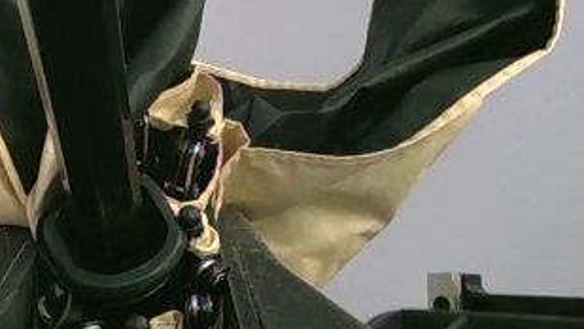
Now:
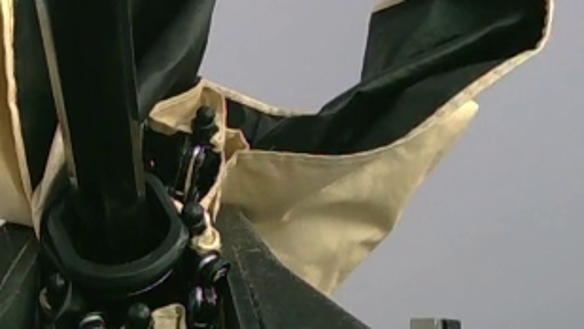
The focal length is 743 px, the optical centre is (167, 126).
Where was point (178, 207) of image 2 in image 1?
moved
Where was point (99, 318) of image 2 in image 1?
on the gripper
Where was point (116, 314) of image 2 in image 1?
on the gripper
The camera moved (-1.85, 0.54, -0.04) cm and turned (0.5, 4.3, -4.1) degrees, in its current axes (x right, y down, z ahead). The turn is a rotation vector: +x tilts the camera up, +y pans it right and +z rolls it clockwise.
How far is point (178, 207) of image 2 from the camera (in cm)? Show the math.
Match in image 1: it moved, so can't triangulate
Depth by eye ~ 11.7 cm
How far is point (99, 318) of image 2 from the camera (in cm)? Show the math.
Match in image 1: it moves with the camera, so can't triangulate
Depth by eye ~ 8.5 cm
